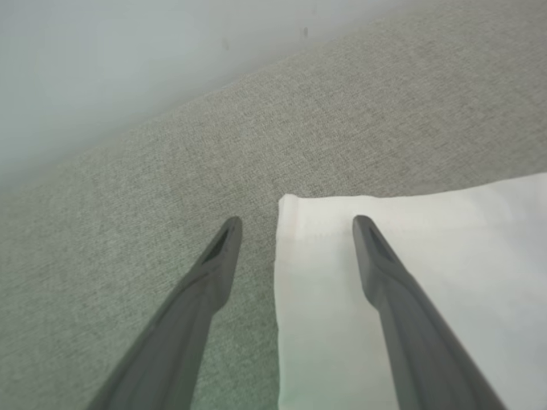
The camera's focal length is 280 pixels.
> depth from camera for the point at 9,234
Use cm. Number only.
14.3
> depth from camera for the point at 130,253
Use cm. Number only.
12.6
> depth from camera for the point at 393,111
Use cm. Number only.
14.6
